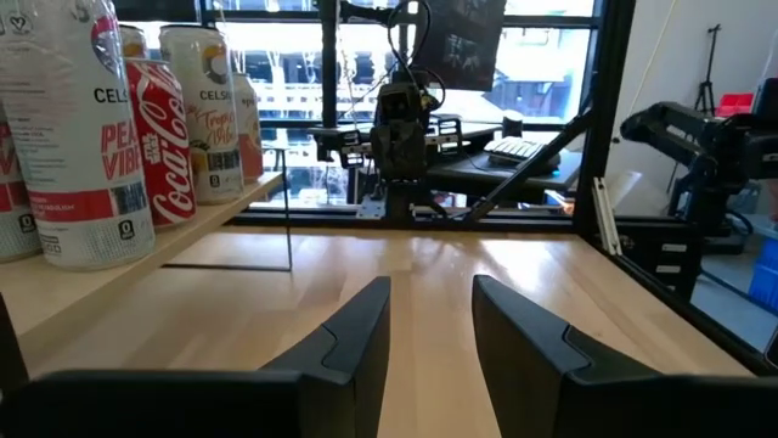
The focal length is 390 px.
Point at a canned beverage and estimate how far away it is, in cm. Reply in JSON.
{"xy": [154, 86], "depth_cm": 26.8}
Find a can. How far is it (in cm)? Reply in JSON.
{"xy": [63, 77], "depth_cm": 19.7}
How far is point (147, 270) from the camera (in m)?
0.252
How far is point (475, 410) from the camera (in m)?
0.325
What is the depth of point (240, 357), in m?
0.385
